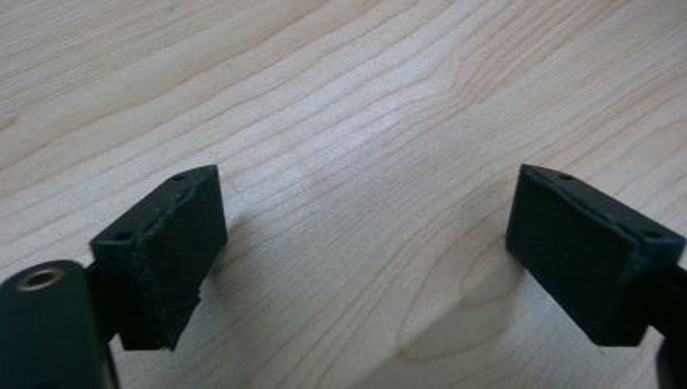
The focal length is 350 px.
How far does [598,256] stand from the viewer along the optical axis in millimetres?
66

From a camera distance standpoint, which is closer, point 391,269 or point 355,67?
point 391,269

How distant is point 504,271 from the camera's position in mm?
98

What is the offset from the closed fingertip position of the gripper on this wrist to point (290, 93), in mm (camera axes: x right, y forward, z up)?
(-28, 10, 37)

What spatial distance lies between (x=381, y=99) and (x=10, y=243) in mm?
119

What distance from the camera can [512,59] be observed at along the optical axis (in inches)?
5.08

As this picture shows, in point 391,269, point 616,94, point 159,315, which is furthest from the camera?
point 616,94

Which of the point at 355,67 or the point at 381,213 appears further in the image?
the point at 355,67

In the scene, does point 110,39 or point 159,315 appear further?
point 110,39

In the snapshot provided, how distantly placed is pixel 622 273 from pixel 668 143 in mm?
85

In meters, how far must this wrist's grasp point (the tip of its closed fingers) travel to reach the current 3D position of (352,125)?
0.026

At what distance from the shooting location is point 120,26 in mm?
132

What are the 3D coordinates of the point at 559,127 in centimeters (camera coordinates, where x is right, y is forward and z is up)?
(7.3, 11.8, 2.3)

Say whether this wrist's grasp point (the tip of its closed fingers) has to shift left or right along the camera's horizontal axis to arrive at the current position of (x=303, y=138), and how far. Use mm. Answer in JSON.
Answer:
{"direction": "left", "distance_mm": 23}

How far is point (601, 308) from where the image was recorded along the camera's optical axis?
2.60 inches

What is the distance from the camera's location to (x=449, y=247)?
0.101 m

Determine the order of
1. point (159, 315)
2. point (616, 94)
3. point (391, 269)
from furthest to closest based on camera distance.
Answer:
point (616, 94), point (391, 269), point (159, 315)

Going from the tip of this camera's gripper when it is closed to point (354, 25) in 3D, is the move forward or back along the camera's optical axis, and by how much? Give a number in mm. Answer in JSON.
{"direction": "forward", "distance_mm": 23}

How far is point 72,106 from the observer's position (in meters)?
0.117

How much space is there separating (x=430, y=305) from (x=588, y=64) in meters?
0.109

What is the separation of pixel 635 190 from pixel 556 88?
0.140 feet

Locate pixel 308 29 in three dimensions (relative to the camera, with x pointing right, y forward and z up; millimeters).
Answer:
(-13, 133, 63)

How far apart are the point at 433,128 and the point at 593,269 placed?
0.209 feet

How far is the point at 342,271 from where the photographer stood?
0.098 meters

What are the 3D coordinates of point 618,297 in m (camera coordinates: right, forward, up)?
(0.049, 0.063, -0.018)

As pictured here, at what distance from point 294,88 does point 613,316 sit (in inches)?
4.19

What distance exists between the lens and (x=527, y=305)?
9.4 cm
